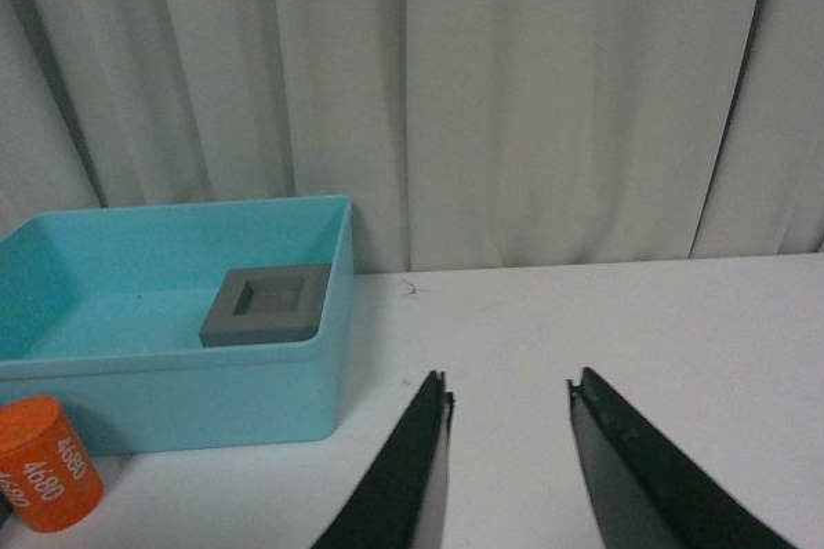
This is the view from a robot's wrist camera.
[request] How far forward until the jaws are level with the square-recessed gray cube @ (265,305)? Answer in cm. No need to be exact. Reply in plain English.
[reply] The fingertips would draw level with the square-recessed gray cube @ (265,305) after a forward move of 29 cm.
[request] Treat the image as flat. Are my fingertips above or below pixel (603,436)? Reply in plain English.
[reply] In the image, the fingertips are above pixel (603,436).
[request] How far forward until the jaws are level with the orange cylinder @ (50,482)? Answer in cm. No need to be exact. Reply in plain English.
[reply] The fingertips would draw level with the orange cylinder @ (50,482) after a forward move of 15 cm.
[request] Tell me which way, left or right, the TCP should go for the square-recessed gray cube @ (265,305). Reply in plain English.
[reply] With respect to the fingers, the square-recessed gray cube @ (265,305) is located on the left.
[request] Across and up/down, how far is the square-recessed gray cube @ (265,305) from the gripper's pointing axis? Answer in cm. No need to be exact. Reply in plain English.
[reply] To line the gripper up with the square-recessed gray cube @ (265,305) in its own frame, it should move 15 cm left and 19 cm down.
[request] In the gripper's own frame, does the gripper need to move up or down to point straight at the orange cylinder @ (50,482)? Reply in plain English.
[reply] In gripper coordinates, the vertical direction toward the orange cylinder @ (50,482) is down.
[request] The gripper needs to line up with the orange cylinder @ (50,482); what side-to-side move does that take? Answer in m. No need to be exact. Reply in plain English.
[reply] Measured sideways from the fingers, the position of the orange cylinder @ (50,482) is 0.25 m left.
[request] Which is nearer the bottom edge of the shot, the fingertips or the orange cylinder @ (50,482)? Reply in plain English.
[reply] The orange cylinder @ (50,482) is closer to the bottom edge than the fingertips.
